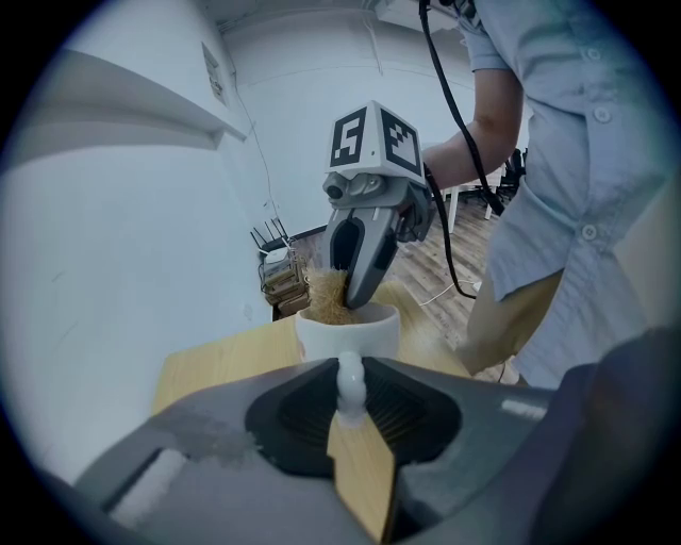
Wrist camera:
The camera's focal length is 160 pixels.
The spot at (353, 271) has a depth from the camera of 14.9 cm.
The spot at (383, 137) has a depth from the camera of 10.1 cm.
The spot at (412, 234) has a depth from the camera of 17.8 cm.
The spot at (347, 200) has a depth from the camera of 15.8 cm.
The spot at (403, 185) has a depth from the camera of 12.0 cm.
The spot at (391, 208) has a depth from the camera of 12.9 cm.
